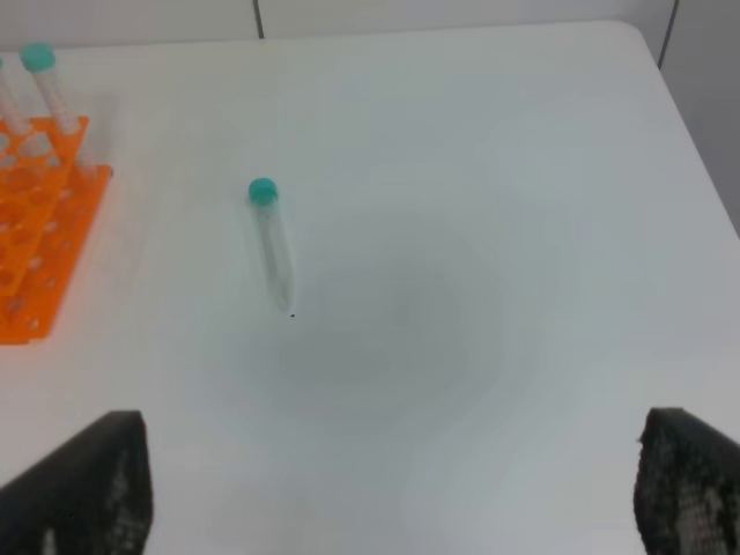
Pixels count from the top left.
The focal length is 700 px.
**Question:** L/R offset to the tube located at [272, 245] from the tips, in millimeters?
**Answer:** 62 mm to the left.

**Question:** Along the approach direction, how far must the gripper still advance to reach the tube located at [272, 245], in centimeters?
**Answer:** Approx. 36.7 cm.

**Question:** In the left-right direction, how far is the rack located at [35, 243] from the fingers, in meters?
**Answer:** 0.195 m to the left.

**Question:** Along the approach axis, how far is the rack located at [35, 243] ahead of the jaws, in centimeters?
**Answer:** Approx. 30.7 cm.

